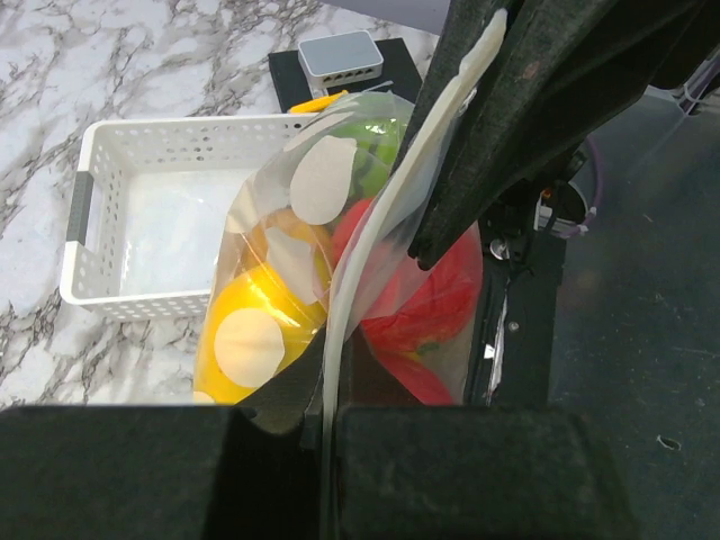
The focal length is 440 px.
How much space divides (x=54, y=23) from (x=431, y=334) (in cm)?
76.2

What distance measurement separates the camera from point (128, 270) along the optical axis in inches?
19.13

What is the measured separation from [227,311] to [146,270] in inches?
14.86

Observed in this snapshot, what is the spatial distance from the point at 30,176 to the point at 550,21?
2.074ft

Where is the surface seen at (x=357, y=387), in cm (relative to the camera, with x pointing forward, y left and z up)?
(8.8, 0.1, -2.2)

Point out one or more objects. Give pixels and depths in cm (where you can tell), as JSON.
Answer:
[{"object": "white slotted basket", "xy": [104, 180], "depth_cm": 47.1}, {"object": "zipper", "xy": [352, 254]}]

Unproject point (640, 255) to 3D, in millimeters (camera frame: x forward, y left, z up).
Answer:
(559, -355, 25)

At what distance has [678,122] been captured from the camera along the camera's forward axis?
66.5cm

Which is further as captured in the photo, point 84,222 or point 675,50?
point 84,222

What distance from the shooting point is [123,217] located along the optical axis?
0.504m

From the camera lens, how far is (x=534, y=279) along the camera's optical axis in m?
0.530

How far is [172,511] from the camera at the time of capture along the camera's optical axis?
2.9 cm

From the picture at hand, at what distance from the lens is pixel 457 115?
8.0 centimetres

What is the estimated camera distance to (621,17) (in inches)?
3.33

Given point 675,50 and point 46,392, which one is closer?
point 675,50

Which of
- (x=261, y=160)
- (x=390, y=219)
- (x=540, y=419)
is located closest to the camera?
(x=540, y=419)

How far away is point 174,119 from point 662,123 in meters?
0.686

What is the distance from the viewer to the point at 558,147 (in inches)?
4.15
